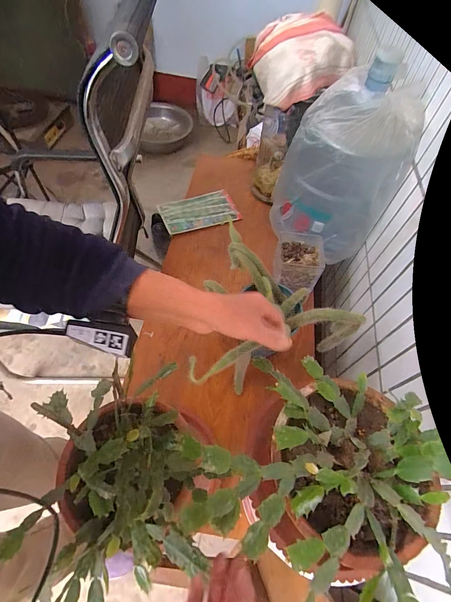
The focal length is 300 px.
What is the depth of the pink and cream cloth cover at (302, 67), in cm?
77.9
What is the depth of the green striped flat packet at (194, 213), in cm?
104.9
